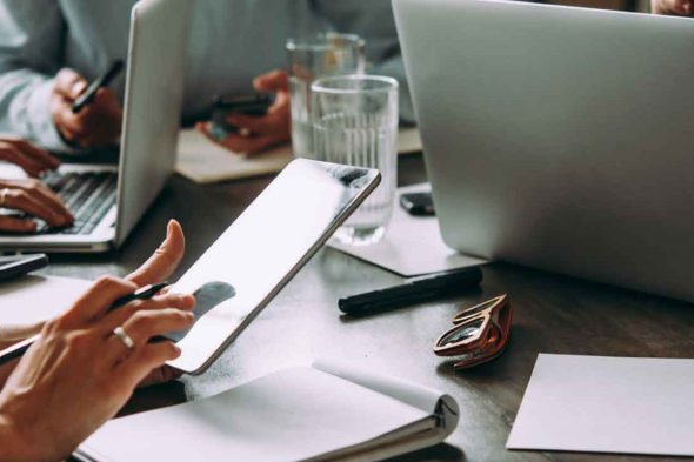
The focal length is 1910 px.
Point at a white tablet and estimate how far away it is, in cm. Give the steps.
Pixel: (266, 253)
Edges: (169, 363), (344, 166)
Size in the image = √((344 - 169)² + (363 - 166)²) = 264 px
Actual size ≈ 16.0 cm
Distance from the camera = focal length × actual size / size in the image = 1910 × 16.0 / 264 = 115.8 cm
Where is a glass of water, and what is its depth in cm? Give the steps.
Pixel: (359, 144)
Edges: (351, 74), (373, 242)
Size in the image = √((373 - 351)² + (242 - 74)²) = 169 px
Actual size ≈ 12.3 cm
Distance from the camera = focal length × actual size / size in the image = 1910 × 12.3 / 169 = 139.0 cm
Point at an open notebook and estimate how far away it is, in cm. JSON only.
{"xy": [265, 434], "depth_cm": 102.7}
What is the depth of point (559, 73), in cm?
121.5
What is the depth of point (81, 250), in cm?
137.8
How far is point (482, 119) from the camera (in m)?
1.282
